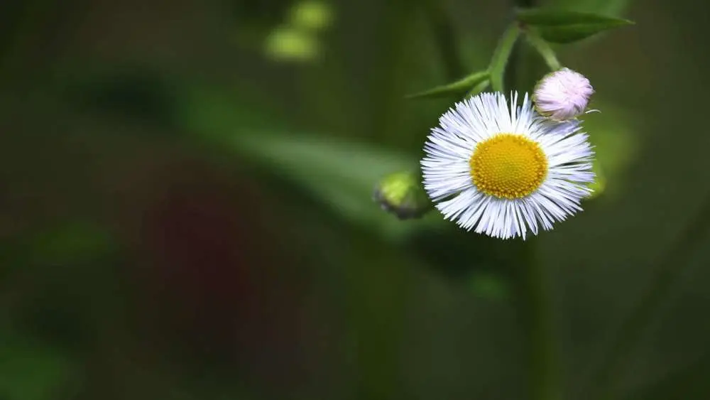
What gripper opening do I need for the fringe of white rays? 0.7 inches
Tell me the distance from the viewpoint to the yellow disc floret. 5.5 inches
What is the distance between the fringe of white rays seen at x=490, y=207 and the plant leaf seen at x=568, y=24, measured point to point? 0.9 inches
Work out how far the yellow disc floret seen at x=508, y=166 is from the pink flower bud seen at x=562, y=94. 0.4 inches
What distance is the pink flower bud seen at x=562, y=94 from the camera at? 5.4 inches
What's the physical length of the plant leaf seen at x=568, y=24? 0.5 inches
